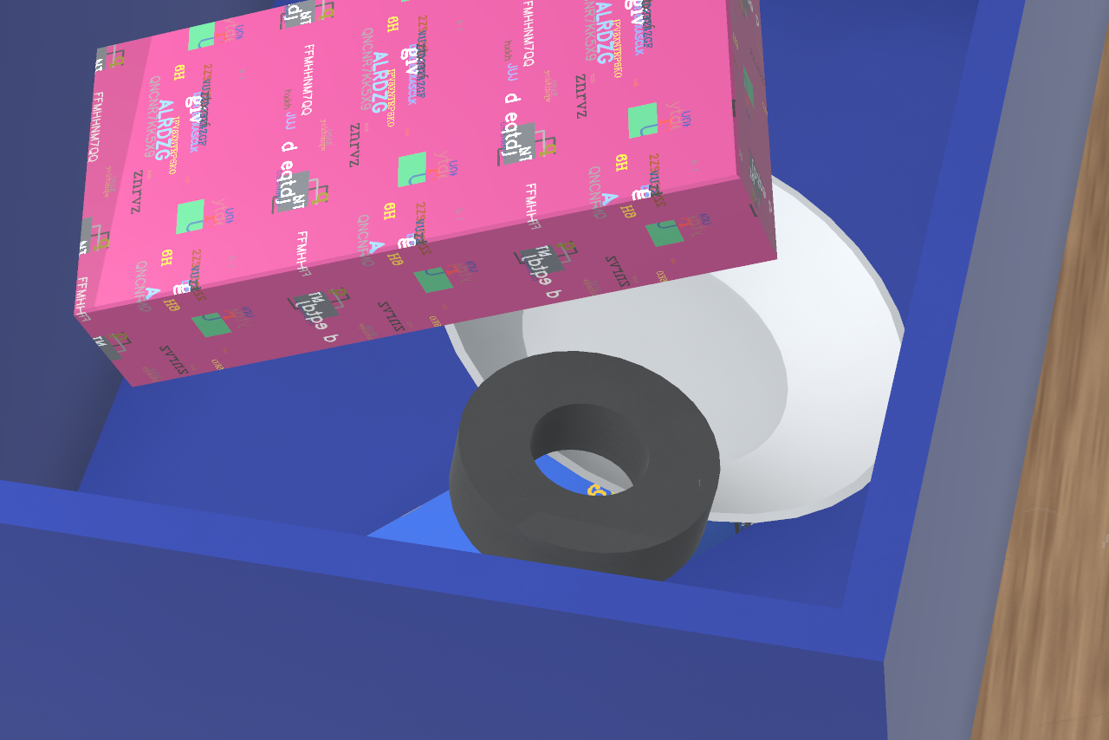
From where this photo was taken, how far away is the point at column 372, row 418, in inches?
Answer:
37.3
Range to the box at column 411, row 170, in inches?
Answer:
29.3
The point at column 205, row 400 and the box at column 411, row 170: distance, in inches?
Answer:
9.3
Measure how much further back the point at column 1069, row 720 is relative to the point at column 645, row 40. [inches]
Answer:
4.6
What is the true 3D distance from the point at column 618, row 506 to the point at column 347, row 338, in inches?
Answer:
3.3
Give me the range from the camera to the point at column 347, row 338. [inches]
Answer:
30.1
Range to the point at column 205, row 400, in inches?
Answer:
37.7
